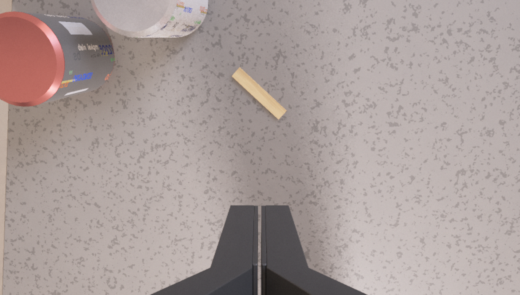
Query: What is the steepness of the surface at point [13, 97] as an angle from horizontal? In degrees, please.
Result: ~0°
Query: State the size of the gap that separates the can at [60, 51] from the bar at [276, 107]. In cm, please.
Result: ~11.9 cm
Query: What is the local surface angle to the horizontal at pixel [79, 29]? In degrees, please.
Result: ~90°
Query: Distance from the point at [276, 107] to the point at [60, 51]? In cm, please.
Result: ~20.3 cm
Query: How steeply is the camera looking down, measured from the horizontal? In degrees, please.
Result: ~76°
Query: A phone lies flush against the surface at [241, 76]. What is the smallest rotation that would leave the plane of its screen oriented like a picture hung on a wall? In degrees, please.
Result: ~90°
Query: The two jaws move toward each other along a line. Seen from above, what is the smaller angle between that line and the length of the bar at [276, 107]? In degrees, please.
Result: ~42°
